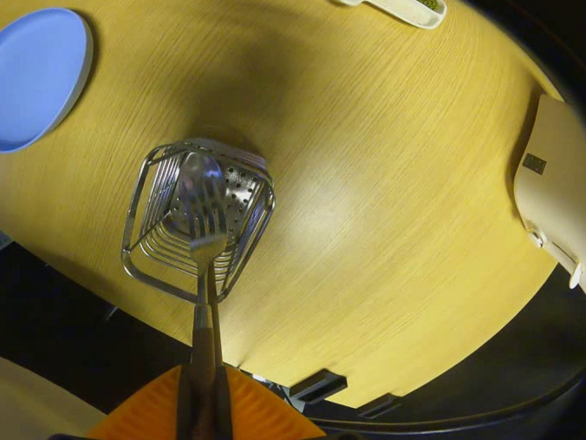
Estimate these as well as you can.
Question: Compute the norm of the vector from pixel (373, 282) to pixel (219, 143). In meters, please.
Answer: 0.201 m.

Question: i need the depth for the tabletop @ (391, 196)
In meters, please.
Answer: 0.240 m.

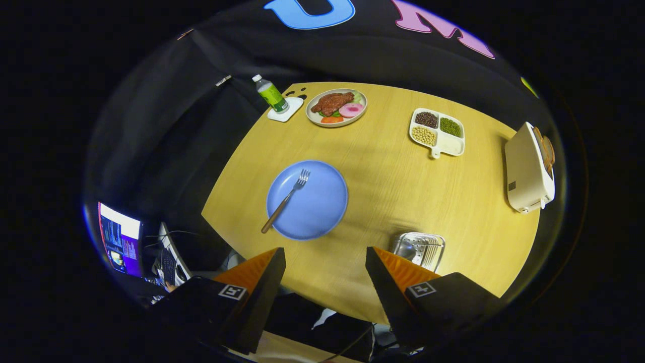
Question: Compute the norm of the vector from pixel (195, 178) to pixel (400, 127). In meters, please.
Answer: 0.991 m.

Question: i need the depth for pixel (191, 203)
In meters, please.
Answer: 0.720 m.

